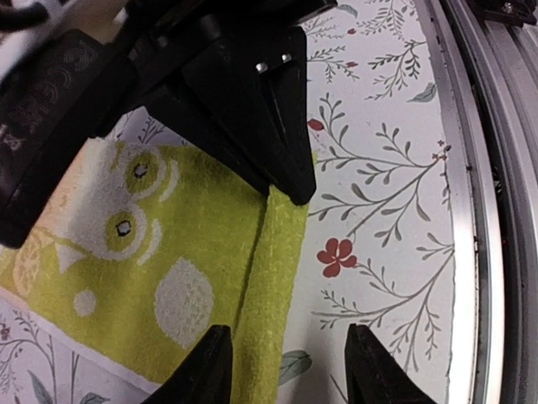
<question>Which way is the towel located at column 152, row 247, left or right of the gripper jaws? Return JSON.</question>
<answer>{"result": "left"}</answer>
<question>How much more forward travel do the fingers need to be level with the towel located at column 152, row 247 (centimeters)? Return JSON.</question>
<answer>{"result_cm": 5.4}</answer>
